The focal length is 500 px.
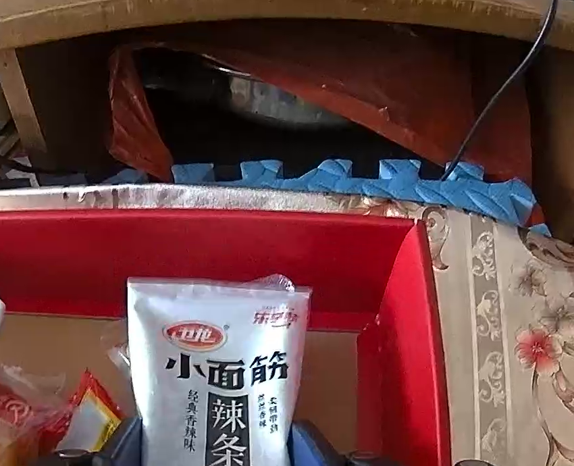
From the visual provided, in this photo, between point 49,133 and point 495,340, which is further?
point 49,133

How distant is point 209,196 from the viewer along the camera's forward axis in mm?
277

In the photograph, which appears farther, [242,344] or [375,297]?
[375,297]

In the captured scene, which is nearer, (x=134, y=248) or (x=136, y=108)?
(x=134, y=248)

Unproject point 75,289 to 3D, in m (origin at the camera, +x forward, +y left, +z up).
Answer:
(0.230, 0.103, -0.026)

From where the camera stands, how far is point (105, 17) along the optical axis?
220 millimetres

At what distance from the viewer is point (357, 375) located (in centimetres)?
22.3

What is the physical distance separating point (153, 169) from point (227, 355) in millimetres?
223

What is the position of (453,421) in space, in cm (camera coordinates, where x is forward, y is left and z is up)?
(20.9, -7.8, -8.2)

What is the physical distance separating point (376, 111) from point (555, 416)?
0.210m

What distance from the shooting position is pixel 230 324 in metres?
0.146

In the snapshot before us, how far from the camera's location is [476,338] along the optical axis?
0.768ft

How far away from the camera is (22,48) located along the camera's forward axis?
0.264 metres

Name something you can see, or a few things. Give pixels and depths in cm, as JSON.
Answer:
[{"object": "open red box", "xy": [110, 248], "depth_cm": 21.1}, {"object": "blue foam mat", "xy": [346, 181], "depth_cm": 31.8}, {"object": "white spicy-strip packet", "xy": [217, 371], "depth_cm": 13.8}]

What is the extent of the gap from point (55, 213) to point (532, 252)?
24.6cm

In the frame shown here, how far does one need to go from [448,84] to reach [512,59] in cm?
12.2

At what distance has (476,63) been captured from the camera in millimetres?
408

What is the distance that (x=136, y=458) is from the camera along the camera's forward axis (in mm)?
114
